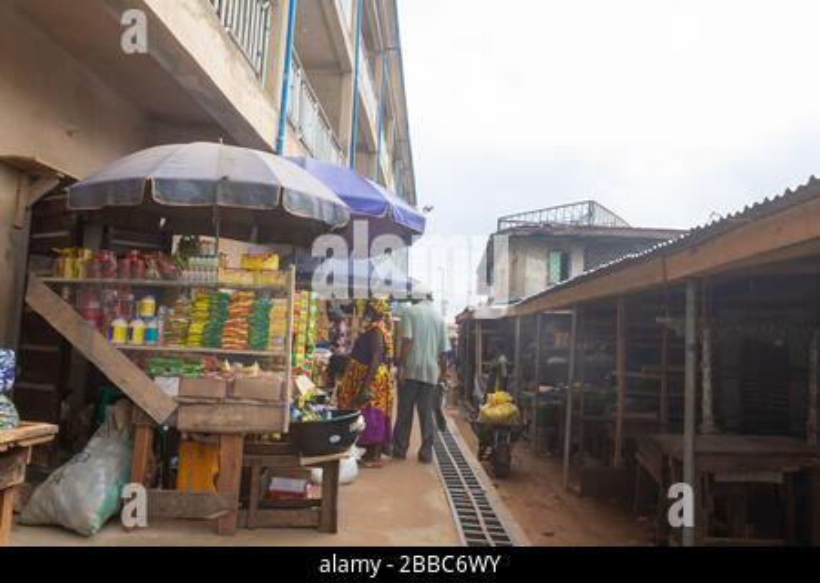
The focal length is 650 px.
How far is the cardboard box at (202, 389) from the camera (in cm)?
418.0
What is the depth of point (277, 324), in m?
4.387
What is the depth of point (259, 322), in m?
4.406
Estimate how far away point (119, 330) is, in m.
4.395
